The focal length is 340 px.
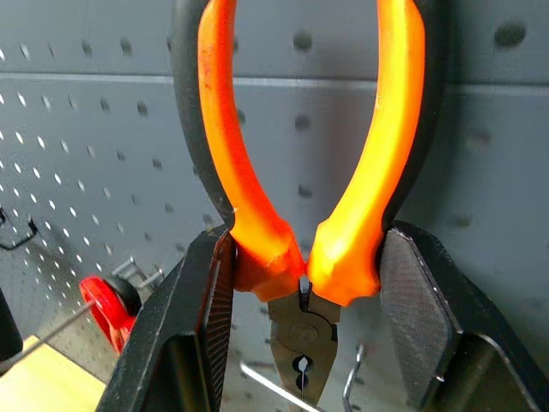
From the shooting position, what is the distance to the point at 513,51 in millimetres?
82

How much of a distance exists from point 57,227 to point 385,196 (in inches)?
9.87

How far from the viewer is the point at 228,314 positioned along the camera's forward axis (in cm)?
8.0

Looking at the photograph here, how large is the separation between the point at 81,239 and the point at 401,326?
0.231 m

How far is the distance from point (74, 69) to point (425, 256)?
16.8 cm

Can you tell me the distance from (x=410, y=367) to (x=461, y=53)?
78mm

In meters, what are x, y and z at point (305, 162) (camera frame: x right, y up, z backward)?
(0.013, 0.015, -0.125)

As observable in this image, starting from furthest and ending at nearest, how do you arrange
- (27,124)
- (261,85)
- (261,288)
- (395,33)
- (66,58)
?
1. (27,124)
2. (66,58)
3. (261,85)
4. (261,288)
5. (395,33)

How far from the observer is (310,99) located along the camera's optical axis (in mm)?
112

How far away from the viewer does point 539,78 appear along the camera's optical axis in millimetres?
83

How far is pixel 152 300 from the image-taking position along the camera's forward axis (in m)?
0.068

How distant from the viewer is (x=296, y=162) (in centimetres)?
12.7

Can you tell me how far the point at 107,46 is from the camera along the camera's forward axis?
14.0cm

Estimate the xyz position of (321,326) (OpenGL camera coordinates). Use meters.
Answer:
(0.016, -0.038, -0.103)

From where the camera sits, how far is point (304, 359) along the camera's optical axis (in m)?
0.110

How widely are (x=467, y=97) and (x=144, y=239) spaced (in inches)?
6.88

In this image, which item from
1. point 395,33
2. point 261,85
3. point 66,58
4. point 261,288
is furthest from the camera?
point 66,58

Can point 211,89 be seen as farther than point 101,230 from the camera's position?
No

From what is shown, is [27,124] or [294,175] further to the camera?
[27,124]

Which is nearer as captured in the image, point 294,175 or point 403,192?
point 403,192

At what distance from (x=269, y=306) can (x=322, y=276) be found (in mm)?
23

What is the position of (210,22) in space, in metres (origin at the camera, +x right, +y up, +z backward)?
(-0.011, 0.033, -0.062)

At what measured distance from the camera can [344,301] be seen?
9.0cm
